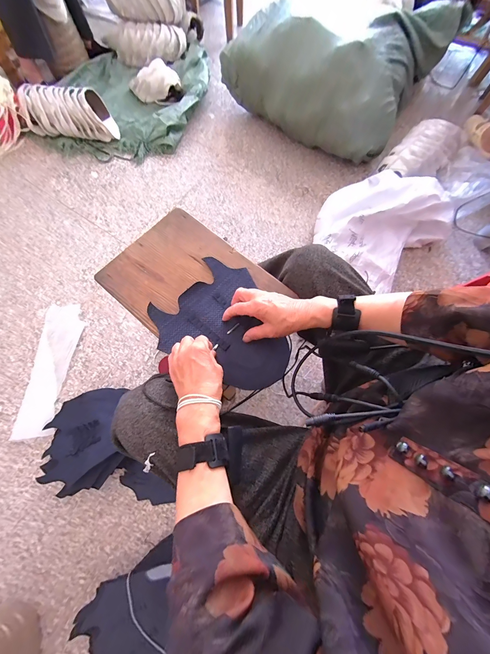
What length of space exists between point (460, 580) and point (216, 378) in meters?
0.269

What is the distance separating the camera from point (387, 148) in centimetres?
116.8

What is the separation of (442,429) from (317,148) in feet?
4.119

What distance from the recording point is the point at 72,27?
3.655 ft

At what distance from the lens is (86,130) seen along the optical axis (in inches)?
43.29

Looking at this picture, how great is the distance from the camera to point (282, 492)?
366 mm

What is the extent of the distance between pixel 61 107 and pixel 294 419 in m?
1.519

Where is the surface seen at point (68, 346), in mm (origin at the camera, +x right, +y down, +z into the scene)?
(-581, 65, 836)

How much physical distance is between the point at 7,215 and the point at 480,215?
74.42 inches

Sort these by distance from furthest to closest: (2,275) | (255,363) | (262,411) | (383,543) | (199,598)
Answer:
(2,275) → (262,411) → (255,363) → (199,598) → (383,543)

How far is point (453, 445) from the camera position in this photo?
0.222 metres

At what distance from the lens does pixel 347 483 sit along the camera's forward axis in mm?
241

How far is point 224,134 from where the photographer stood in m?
1.185

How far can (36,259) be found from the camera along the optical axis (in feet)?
3.115

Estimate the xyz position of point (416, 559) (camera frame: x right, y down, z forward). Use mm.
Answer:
(110, 149, 162)

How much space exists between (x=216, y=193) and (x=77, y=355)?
81.0cm

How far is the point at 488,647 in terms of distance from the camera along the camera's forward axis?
0.122 meters

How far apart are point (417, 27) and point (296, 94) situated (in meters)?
0.532

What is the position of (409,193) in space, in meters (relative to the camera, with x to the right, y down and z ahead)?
(0.528, -0.429, 0.813)

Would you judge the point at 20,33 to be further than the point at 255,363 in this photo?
Yes

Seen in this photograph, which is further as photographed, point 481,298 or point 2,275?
point 2,275

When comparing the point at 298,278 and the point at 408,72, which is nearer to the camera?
the point at 298,278

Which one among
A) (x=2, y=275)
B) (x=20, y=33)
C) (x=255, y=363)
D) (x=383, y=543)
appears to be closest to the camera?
(x=383, y=543)
